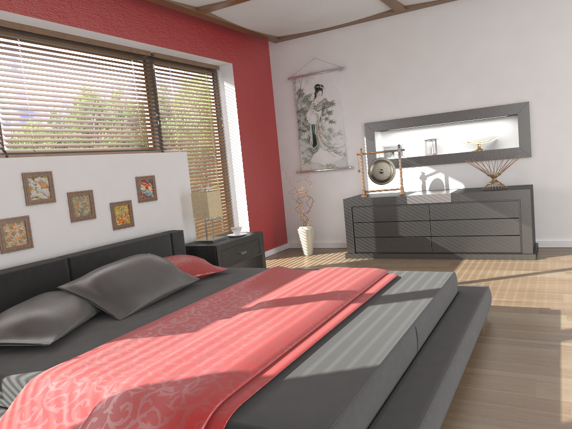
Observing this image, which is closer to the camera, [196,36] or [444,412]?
[444,412]

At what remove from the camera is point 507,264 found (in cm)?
415

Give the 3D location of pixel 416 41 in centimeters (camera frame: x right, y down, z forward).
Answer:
(132, -174, 500)

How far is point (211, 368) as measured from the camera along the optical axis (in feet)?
5.32

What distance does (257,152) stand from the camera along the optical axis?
5.51 meters

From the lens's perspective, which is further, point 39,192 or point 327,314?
point 39,192

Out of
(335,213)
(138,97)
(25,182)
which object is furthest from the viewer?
(335,213)

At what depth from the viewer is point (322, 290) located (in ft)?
8.18

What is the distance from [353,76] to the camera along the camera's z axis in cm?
536

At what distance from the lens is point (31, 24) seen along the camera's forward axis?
131 inches

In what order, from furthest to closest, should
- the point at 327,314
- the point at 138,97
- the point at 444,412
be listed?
the point at 138,97, the point at 327,314, the point at 444,412

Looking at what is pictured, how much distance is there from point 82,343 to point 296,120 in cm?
408

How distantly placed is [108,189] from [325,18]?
2.58m

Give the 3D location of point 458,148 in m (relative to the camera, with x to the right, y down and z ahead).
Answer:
(1.80, -0.69, 5.18)

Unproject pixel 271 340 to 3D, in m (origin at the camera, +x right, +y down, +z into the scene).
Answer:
(-0.05, 0.47, 1.84)

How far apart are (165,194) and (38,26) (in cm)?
149

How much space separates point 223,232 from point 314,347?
11.6ft

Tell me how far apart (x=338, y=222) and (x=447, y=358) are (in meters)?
3.76

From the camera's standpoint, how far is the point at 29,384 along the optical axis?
1.77m

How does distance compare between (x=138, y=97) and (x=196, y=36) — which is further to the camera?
(x=196, y=36)

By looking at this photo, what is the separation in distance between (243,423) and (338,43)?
476cm

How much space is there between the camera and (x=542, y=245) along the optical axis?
4672mm

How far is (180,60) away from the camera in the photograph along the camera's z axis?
467cm
